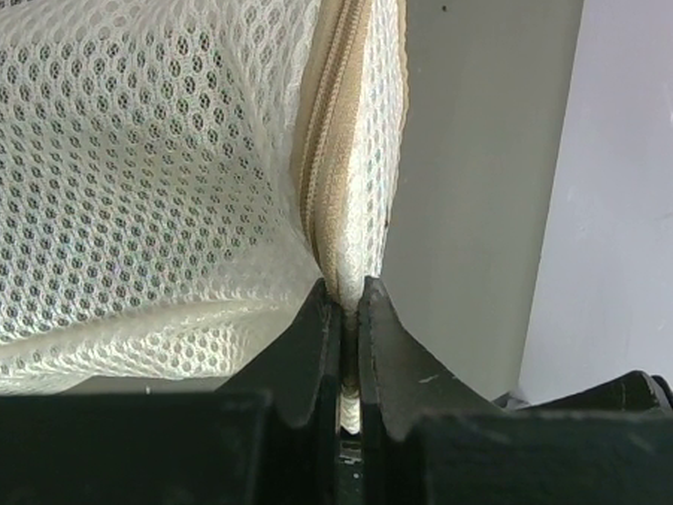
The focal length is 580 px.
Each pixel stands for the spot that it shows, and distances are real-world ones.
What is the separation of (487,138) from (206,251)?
0.436m

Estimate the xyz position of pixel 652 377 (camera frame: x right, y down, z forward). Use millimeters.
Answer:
(104, 41, 190)

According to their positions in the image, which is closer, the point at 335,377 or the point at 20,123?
the point at 335,377

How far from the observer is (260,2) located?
12.6cm

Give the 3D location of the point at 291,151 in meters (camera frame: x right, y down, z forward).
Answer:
(-0.010, -0.022, 0.123)

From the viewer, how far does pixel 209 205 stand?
155mm

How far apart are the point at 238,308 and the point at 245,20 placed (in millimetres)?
78

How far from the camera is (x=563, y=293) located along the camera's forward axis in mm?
754

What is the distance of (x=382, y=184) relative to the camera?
0.451 ft

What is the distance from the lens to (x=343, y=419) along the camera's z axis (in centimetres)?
11.5

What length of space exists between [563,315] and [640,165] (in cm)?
21.2

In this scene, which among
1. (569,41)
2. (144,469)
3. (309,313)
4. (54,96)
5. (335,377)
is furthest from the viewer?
(569,41)

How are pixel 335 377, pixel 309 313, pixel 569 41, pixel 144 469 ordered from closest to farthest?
pixel 144 469, pixel 335 377, pixel 309 313, pixel 569 41

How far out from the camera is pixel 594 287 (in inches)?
28.77

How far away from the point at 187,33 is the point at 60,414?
0.383 ft

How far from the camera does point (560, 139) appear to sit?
2.324ft

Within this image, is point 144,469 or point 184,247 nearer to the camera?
point 144,469

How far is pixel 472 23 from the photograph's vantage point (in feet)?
1.572

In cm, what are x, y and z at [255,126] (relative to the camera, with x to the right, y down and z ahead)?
(-1.8, -2.9, 13.1)

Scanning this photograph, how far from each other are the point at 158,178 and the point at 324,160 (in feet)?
0.180

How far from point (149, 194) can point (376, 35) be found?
74 millimetres

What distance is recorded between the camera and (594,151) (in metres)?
0.722

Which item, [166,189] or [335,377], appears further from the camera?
[166,189]
